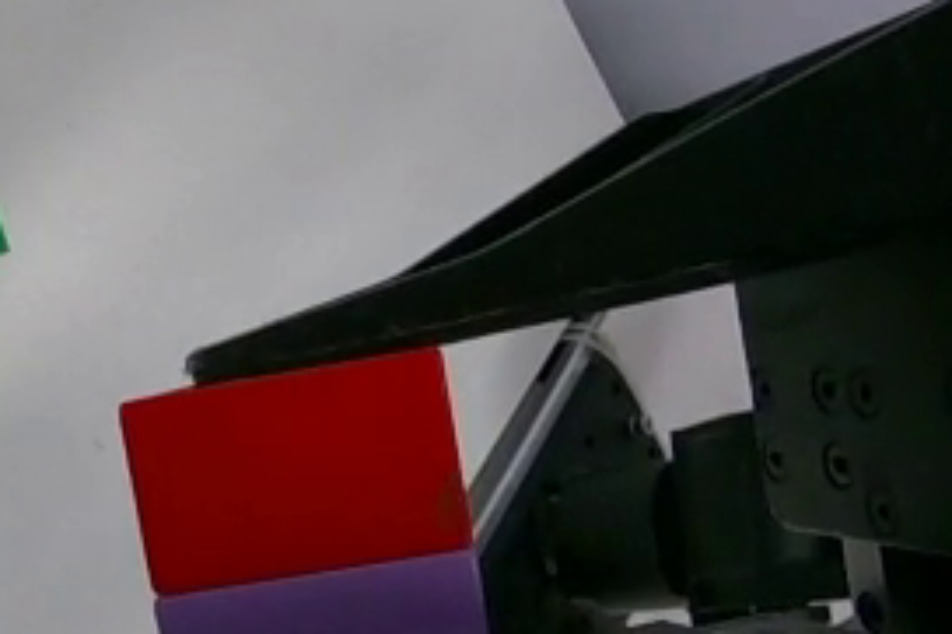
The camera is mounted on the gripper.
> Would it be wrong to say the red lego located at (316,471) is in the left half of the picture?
no
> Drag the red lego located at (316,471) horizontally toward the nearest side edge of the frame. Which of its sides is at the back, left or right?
right
